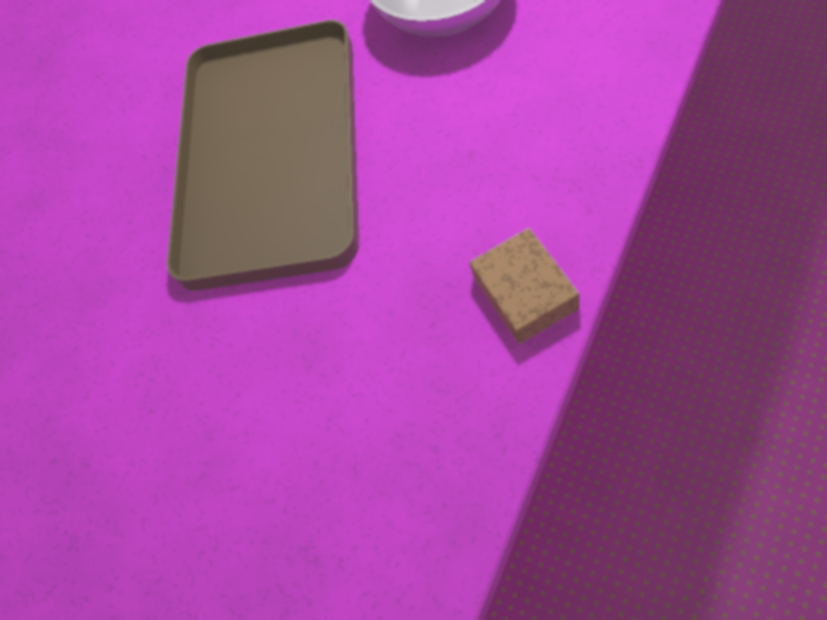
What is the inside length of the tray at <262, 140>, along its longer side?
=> 9.1 inches
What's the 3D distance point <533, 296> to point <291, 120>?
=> 10.6 inches
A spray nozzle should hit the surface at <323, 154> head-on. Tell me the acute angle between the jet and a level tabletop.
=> 90°
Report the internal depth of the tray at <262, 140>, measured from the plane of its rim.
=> 0.6 inches
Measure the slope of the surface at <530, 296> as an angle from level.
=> 0°
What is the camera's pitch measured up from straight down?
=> 28°
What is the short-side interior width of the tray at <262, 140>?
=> 5.5 inches
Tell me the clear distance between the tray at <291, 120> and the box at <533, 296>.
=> 3.6 inches
